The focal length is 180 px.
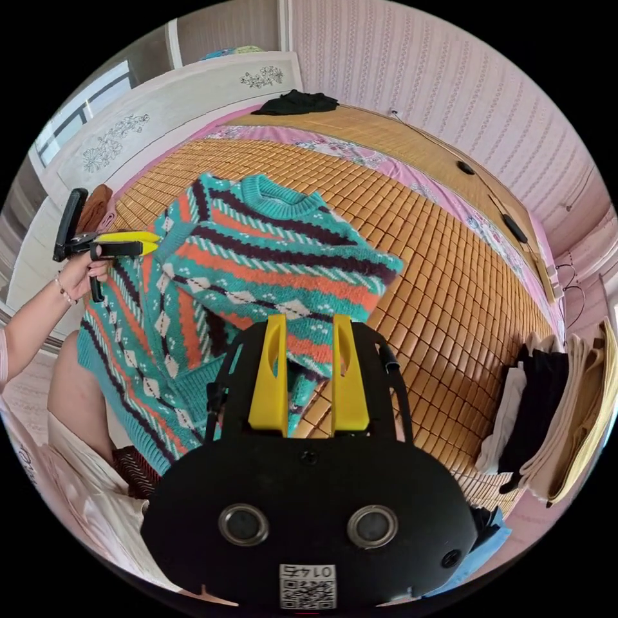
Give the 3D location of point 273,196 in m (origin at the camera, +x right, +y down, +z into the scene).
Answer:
(-0.093, -0.316, 0.413)

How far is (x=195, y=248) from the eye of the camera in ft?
1.14

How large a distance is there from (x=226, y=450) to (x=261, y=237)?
39.9 cm

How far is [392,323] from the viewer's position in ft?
1.07

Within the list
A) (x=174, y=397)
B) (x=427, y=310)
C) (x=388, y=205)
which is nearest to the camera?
(x=174, y=397)

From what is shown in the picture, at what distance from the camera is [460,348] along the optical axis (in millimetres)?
310

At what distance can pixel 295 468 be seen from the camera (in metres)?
0.04

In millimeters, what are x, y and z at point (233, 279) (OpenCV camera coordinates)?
(-146, -70, 329)

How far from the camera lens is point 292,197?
1.345 ft

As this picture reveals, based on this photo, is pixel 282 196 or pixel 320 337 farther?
pixel 282 196

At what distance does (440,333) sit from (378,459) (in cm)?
37.9

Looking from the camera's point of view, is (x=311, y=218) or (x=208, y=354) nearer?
(x=208, y=354)

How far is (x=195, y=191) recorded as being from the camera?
1.197 ft

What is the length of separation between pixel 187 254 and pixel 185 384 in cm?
28.0

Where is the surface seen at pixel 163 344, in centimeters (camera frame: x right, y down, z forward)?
(-27.7, 5.4, 27.5)

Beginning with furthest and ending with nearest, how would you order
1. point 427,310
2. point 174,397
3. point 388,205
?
point 388,205, point 427,310, point 174,397

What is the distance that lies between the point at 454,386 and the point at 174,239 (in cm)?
72.6

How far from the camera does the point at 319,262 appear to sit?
1.085ft

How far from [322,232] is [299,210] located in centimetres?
8.8

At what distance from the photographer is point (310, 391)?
0.24m

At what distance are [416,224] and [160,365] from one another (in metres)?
0.70

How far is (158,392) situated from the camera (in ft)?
0.83
